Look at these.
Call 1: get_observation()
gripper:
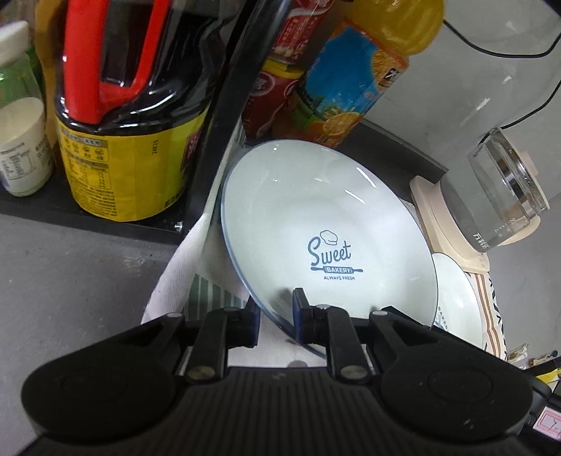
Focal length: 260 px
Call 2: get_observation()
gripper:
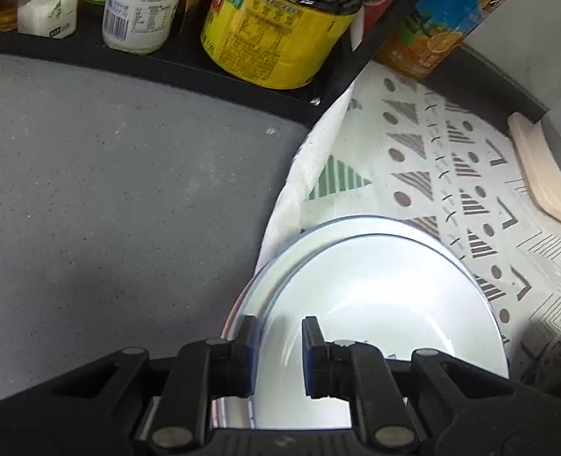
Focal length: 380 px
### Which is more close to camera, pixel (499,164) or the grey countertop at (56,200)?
grey countertop at (56,200)

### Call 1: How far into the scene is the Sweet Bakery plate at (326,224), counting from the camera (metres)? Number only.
0.219

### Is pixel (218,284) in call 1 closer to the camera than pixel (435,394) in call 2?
no

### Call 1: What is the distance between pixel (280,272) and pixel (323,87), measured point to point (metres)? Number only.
0.169

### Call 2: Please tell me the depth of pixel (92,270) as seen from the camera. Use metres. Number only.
0.188

